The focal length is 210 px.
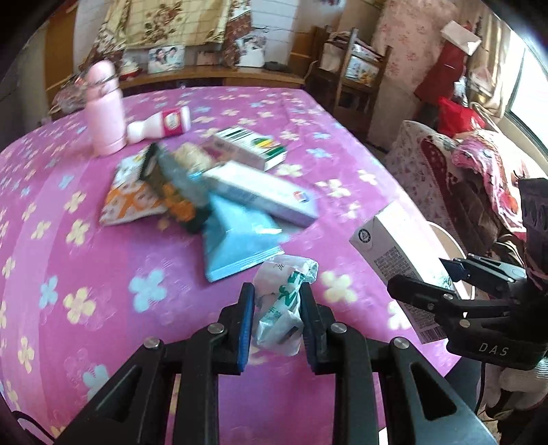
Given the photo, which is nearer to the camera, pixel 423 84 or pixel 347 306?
pixel 347 306

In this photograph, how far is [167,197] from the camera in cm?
17.3

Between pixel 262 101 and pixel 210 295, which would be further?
pixel 262 101

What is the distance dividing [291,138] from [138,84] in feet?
4.120

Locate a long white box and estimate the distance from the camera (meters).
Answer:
(260, 191), 0.202 meters

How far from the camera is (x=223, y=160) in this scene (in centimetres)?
28.6

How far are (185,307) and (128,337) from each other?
0.193 ft

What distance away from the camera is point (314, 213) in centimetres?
22.2

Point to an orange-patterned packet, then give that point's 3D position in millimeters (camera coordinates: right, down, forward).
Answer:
(126, 195), at (-161, -44, 187)

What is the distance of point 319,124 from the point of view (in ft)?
1.500

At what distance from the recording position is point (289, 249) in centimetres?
21.2

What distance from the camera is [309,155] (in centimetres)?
34.0

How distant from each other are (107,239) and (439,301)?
0.955ft

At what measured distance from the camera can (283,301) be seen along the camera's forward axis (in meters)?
0.102

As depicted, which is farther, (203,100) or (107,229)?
(203,100)

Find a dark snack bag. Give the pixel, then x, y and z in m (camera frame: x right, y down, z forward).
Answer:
(171, 191), at (-0.091, -0.039, 0.168)

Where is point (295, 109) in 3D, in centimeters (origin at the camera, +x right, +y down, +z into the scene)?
(5.9, -34.4, 49.9)

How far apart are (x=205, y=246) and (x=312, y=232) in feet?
0.381

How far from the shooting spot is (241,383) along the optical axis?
128 mm

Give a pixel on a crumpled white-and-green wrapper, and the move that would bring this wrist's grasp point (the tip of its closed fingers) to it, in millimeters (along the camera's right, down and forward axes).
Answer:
[284,301], offset (6, -1, -29)

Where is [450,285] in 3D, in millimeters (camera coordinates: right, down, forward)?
(138, 39, 116)

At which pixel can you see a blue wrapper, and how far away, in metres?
(236,239), 0.180 metres
